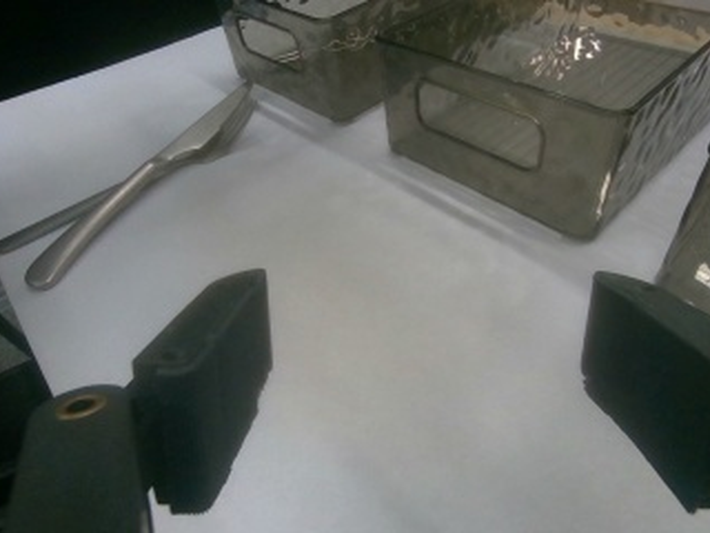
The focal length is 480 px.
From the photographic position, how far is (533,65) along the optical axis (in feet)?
1.280

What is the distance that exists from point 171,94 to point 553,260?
1.170ft

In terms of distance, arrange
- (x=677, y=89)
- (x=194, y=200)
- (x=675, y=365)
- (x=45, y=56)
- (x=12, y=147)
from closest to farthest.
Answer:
(x=675, y=365)
(x=677, y=89)
(x=194, y=200)
(x=12, y=147)
(x=45, y=56)

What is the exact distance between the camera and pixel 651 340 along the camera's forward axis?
0.255 feet

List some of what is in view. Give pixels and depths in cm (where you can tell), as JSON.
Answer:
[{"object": "bins", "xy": [533, 123]}, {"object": "metal fork", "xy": [189, 138], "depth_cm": 35.3}]

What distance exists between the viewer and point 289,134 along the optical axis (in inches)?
14.27

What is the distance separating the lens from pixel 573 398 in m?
0.191

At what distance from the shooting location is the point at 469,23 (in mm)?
327

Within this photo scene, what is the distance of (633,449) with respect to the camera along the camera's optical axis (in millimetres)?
173

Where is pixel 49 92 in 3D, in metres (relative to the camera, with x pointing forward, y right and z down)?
(0.461, -0.282, -0.162)

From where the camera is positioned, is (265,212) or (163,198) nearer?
(265,212)

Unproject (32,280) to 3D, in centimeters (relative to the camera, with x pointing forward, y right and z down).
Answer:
(27.9, -18.0, 0.8)

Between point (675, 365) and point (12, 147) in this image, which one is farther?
point (12, 147)

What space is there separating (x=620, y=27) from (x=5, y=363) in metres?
1.276

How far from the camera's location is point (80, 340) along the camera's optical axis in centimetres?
24.7

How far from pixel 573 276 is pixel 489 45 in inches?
8.10

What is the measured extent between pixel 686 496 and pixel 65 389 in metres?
0.242

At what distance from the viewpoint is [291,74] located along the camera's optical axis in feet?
1.215
